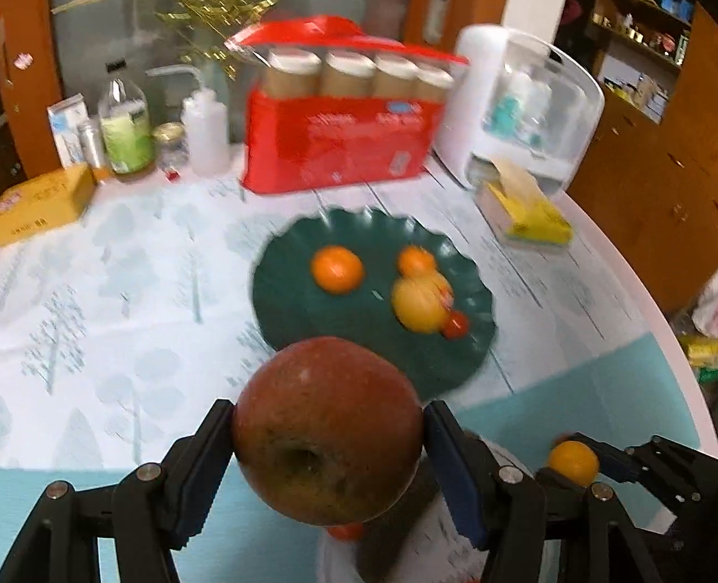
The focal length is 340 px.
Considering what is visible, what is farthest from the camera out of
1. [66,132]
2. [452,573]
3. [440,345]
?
[66,132]

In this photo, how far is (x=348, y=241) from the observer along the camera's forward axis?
15.13 inches

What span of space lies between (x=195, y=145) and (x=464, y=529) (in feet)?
1.678

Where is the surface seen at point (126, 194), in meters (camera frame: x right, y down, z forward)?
(-0.338, -0.153, 0.402)

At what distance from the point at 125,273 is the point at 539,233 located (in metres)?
0.544

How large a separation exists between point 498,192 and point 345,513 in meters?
0.482

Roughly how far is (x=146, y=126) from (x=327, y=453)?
51.5 cm

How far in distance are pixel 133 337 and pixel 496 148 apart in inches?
21.15

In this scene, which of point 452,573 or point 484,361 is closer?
point 452,573

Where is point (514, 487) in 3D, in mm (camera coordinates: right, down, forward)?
(40, 47, 68)

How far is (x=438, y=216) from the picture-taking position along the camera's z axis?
1.552ft

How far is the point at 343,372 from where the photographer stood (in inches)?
3.82

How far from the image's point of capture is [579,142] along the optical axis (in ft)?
1.603

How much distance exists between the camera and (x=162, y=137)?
1.349 feet

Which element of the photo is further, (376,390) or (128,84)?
(128,84)

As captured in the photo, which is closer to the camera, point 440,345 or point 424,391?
point 424,391

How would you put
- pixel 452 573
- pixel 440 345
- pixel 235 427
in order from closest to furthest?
pixel 235 427, pixel 452 573, pixel 440 345

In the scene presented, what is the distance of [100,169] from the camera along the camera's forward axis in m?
0.397

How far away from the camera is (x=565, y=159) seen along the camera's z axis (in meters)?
0.500

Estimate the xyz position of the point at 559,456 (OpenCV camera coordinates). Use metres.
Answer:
(0.124, 0.094, 0.160)

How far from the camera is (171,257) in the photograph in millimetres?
335

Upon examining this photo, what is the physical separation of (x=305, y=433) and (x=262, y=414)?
0.047 ft

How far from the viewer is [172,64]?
41.2 centimetres
